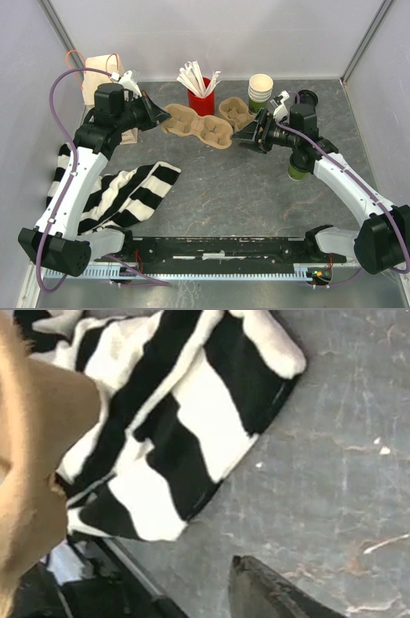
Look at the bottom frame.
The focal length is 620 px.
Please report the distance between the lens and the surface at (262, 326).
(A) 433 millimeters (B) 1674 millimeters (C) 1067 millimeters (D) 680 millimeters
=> A
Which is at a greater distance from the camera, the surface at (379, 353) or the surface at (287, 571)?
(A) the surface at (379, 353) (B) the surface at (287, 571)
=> B
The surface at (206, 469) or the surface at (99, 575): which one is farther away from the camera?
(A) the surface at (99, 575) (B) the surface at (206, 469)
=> A
